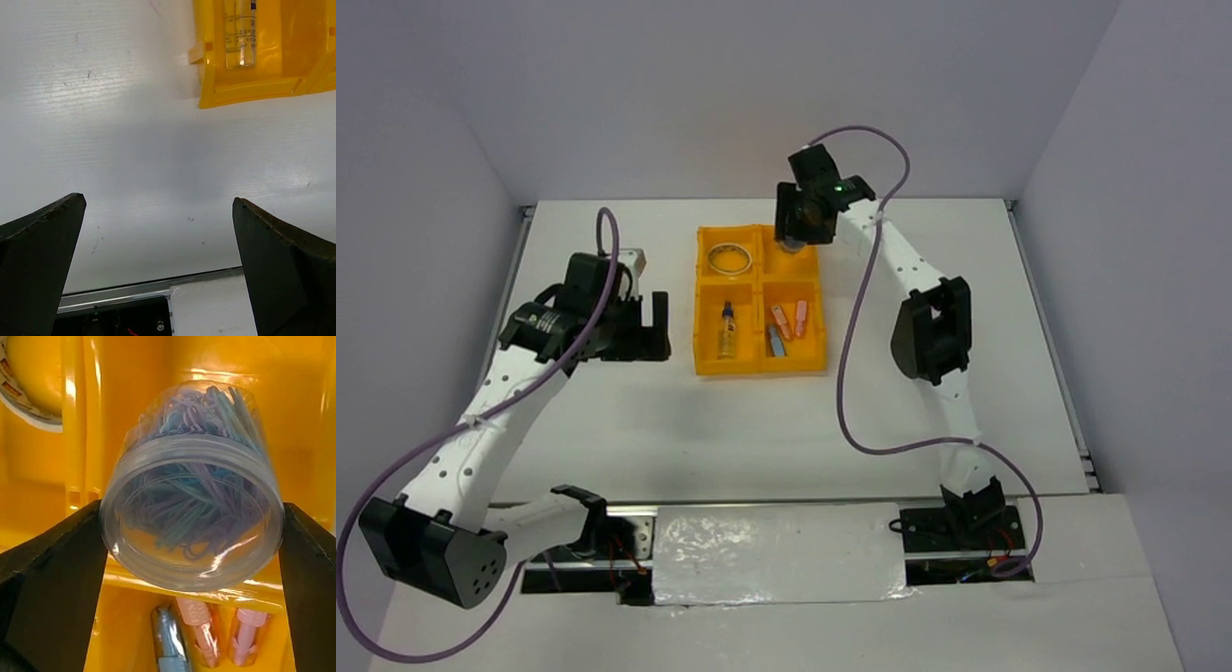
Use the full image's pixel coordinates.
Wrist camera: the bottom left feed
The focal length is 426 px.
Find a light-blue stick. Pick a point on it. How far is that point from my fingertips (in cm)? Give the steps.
Where the fingertips would meet: pixel (192, 511), depth: about 14.9 cm
Light-blue stick: pixel (174, 671), depth: about 29.5 cm
Forward = object depth - fingertip depth = 29.5 - 14.9 = 14.6 cm
Right of the fingertips: about -1.8 cm
Down from the fingertips: about 13.1 cm
Distance = sqrt(forward^2 + right^2 + down^2) = sqrt(14.6^2 + (-1.8)^2 + 13.1^2) = 19.7 cm
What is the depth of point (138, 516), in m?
0.141
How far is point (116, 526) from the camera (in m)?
0.140
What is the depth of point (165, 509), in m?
0.140
